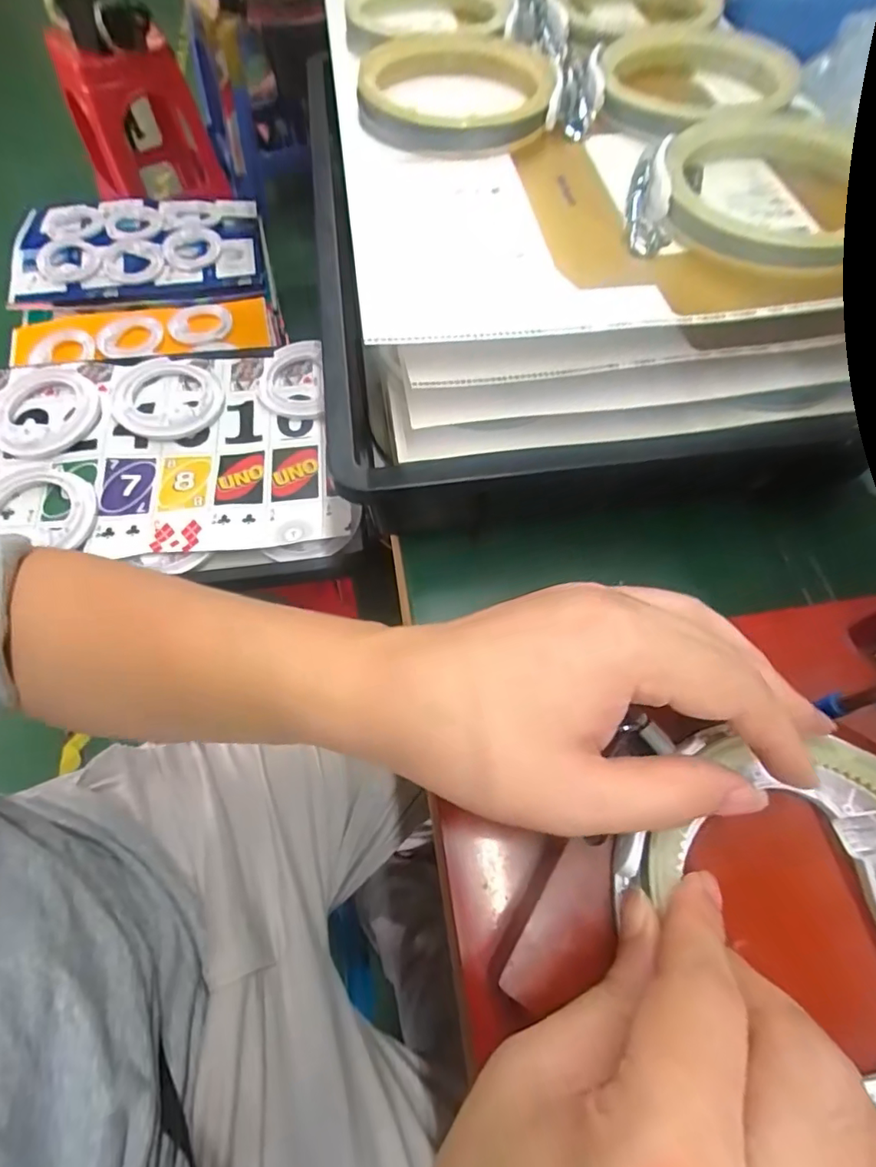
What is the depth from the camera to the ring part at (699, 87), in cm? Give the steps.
Edges: (603, 80), (800, 80)
Actual size across the line of sight ≈ 12.9 cm
Apparent size = 800 − 603 = 197 px
Focal length ≈ 520 px
Depth = focal length × actual size ÷ apparent size = 520 × 12.9 ÷ 197 = 34.1 cm
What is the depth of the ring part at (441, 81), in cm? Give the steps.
Edges: (357, 94), (553, 94)
Actual size across the line of sight ≈ 12.7 cm
Apparent size = 553 − 357 = 196 px
Depth = focal length × actual size ÷ apparent size = 520 × 12.7 ÷ 196 = 33.7 cm
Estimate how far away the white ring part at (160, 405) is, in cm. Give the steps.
Edges: (109, 399), (225, 399)
Actual size across the line of sight ≈ 15.1 cm
Apparent size = 225 − 109 = 116 px
Depth = focal length × actual size ÷ apparent size = 520 × 15.1 ÷ 116 = 67.7 cm
